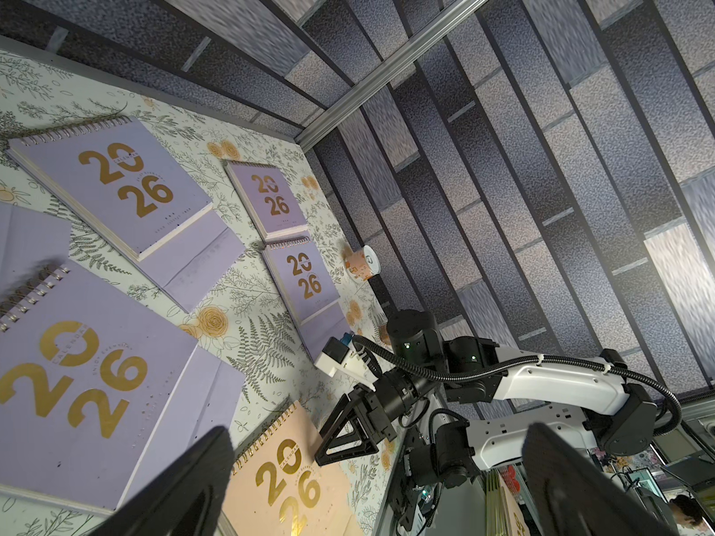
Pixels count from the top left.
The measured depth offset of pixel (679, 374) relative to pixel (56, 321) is 15.6 inches.
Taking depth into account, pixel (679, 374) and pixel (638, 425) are 17.7 inches apart.
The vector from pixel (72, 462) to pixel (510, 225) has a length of 32.2 inches.
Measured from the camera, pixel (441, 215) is 31.6 inches away.
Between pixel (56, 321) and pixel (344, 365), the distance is 11.1 inches.
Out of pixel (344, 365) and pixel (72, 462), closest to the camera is pixel (72, 462).
